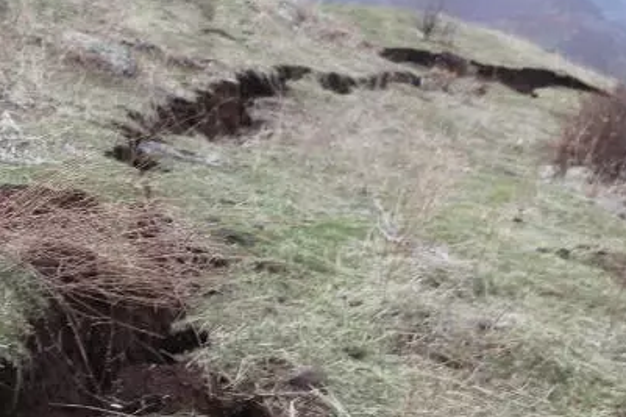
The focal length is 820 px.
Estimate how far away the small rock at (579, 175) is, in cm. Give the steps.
Opposite edges: (563, 176), (594, 179)
Physical size ≈ 25.2 cm
Apparent size = √((594 - 563)² + (179 - 176)²) = 31 px
Depth = focal length × physical size / apparent size = 820 × 25.2 / 31 = 666.6 cm
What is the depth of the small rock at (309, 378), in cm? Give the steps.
Opposite edges: (286, 383), (326, 379)
Physical size ≈ 12.0 cm
Apparent size = √((326 - 286)² + (383 - 379)²) = 40 px
Depth = focal length × physical size / apparent size = 820 × 12.0 / 40 = 246.0 cm
